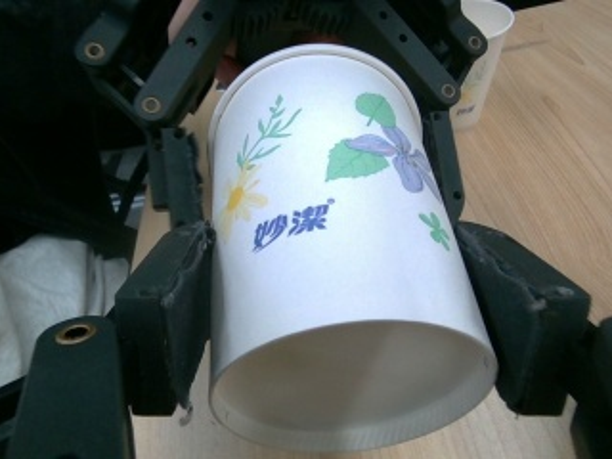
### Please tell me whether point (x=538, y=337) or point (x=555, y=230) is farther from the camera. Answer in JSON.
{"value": "point (x=555, y=230)"}

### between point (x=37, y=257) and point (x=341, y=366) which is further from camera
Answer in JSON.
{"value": "point (x=37, y=257)"}

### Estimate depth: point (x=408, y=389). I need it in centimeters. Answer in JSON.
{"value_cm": 8.1}

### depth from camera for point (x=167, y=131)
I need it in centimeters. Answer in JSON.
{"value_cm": 12.0}

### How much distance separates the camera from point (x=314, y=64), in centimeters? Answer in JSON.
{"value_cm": 10.0}

